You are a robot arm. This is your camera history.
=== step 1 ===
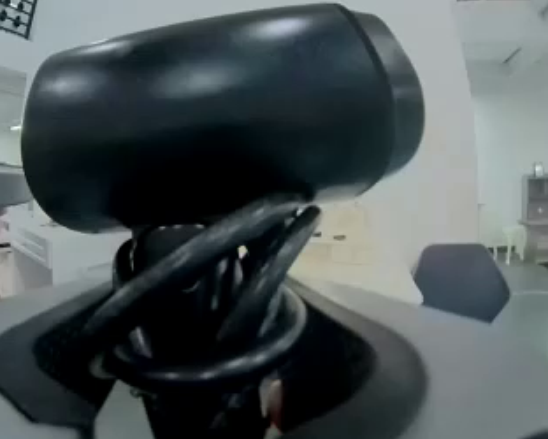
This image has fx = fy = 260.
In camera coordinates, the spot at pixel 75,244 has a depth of 1168 mm.
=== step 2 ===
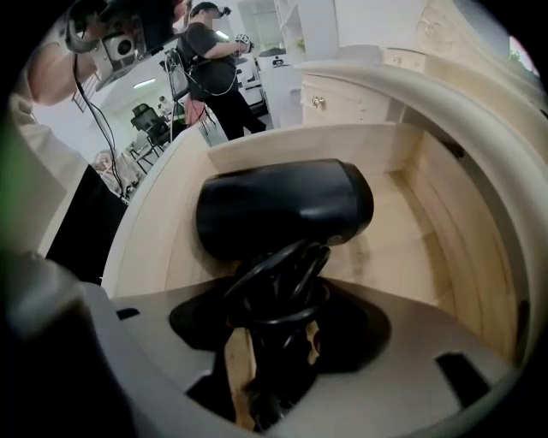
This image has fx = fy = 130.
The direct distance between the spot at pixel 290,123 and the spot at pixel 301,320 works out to 1198 mm.
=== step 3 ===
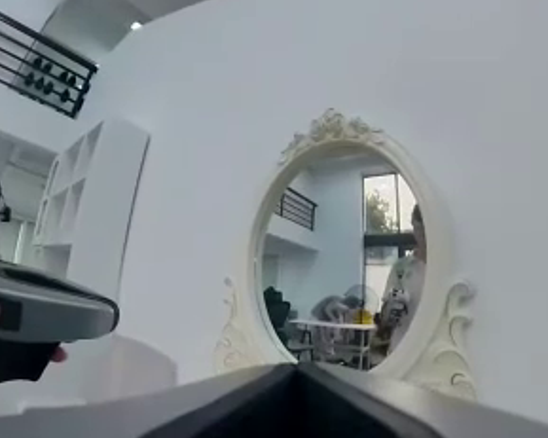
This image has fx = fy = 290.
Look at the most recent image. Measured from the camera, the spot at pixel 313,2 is 952 mm away.
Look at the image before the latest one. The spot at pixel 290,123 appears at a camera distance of 927 mm.
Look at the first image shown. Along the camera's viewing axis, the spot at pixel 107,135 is 67 mm out.
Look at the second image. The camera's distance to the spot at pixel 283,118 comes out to 923 mm.
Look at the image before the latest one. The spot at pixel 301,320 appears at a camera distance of 63 mm.
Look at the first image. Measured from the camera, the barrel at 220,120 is 71 mm away.
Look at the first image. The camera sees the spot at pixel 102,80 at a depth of 63 mm.
